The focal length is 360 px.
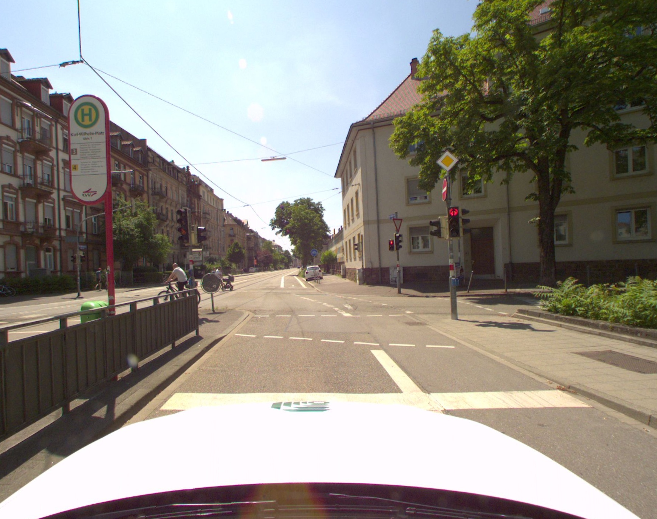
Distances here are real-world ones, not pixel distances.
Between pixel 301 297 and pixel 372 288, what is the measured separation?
18.1ft

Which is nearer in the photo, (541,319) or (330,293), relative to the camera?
(541,319)

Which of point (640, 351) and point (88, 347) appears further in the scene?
point (640, 351)

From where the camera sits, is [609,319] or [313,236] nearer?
[609,319]

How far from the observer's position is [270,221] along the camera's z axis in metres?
61.1

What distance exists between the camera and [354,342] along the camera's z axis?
7.34 metres

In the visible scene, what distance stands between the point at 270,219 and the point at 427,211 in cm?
4161

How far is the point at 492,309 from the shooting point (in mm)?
11740

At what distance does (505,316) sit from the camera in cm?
1024

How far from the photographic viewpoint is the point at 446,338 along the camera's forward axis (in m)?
7.65

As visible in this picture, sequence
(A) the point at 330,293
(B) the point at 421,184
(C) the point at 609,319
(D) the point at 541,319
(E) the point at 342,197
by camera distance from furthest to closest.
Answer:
(E) the point at 342,197
(A) the point at 330,293
(B) the point at 421,184
(D) the point at 541,319
(C) the point at 609,319

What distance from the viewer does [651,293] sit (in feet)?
22.4

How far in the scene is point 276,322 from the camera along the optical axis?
971cm

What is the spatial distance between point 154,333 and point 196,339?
161 centimetres

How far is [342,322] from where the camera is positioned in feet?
32.3

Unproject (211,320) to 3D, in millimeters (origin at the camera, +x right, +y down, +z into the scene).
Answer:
(-3339, 1704, 9761)

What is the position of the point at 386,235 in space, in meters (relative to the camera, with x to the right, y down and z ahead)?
(3.55, -1.49, 23.32)

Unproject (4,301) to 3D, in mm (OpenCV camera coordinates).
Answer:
(-19551, 2516, 19721)

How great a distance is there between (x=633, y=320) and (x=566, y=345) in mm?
1461

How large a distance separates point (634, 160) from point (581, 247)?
4.49 metres

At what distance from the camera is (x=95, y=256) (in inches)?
1419

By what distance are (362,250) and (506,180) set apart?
30.2 feet

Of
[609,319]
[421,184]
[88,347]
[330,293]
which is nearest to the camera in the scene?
[88,347]
